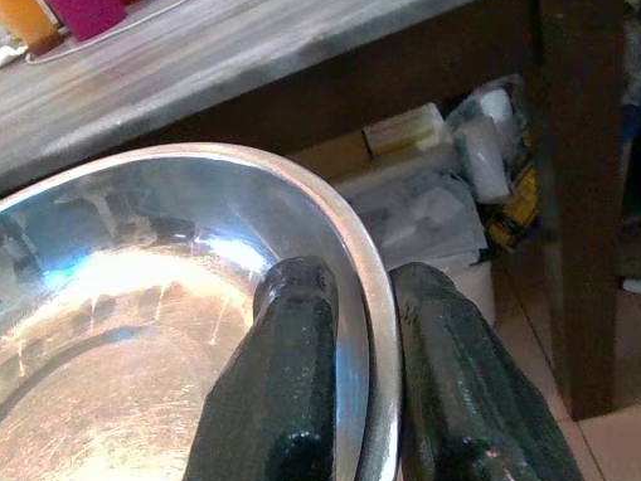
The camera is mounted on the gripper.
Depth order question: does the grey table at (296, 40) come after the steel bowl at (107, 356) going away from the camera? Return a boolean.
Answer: true
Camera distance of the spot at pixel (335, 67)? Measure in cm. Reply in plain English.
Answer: The z-distance from the camera to the spot at pixel (335, 67) is 35.5 centimeters.
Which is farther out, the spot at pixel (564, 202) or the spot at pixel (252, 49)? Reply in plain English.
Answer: Depth comparison of the spot at pixel (564, 202) and the spot at pixel (252, 49): the farther is the spot at pixel (564, 202).
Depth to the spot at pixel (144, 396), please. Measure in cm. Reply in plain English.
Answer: Seen from the camera, the spot at pixel (144, 396) lies at a depth of 14.0 centimeters.
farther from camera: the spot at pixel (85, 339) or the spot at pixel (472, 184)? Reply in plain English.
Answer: Comparing the spot at pixel (472, 184) and the spot at pixel (85, 339), the more distant object is the spot at pixel (472, 184).
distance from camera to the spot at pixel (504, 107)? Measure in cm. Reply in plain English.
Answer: The distance between the camera and the spot at pixel (504, 107) comes out to 85.6 centimeters.
